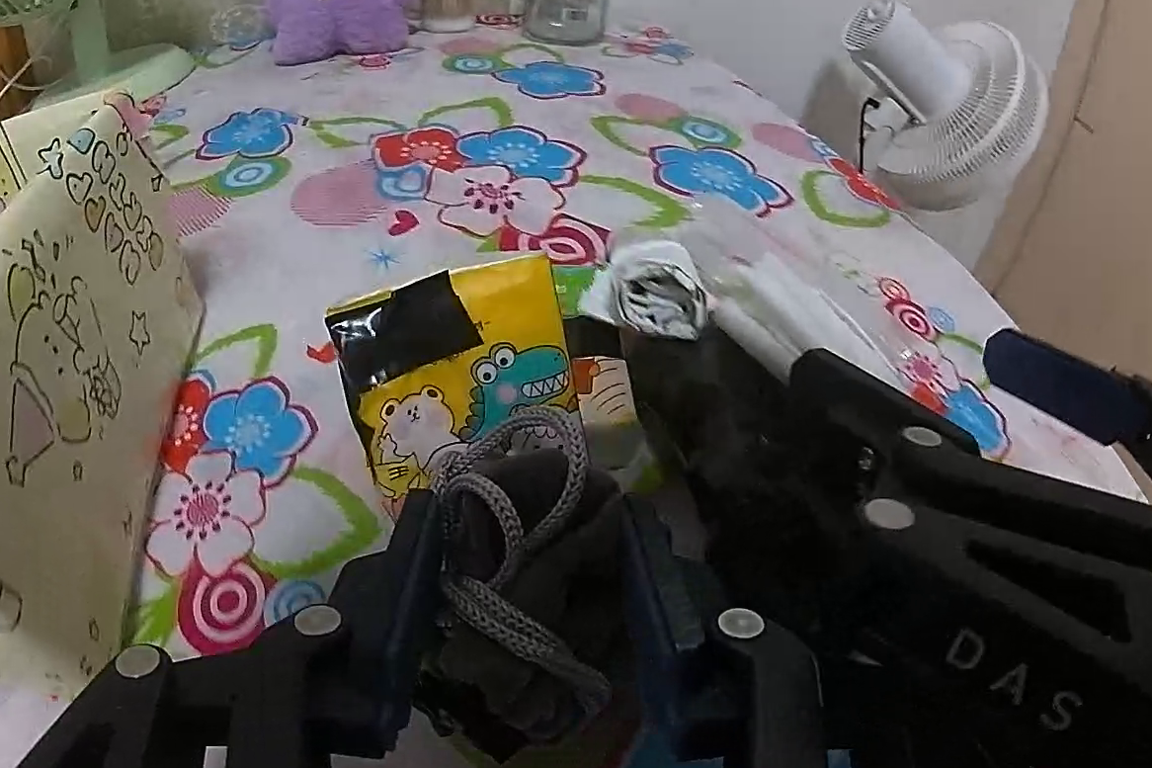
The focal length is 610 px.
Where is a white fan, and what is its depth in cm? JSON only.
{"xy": [968, 98], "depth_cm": 54.1}
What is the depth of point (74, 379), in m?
0.12
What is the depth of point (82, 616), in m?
0.10
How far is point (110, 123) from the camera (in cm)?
13.7
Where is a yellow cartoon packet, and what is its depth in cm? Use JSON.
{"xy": [447, 352], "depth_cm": 12.6}
